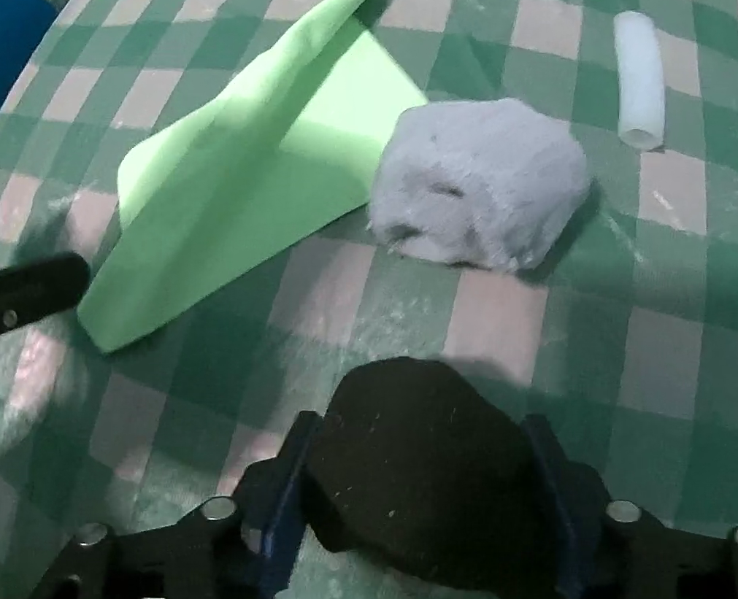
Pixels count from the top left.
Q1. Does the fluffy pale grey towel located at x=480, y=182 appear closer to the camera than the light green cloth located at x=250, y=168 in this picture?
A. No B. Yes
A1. B. Yes

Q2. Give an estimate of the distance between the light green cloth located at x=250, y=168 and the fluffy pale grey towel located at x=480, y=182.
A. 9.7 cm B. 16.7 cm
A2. A. 9.7 cm

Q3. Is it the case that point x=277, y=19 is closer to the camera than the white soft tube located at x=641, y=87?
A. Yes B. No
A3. B. No

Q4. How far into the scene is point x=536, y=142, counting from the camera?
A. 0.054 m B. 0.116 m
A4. B. 0.116 m

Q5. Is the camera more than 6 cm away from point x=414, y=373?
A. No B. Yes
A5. B. Yes

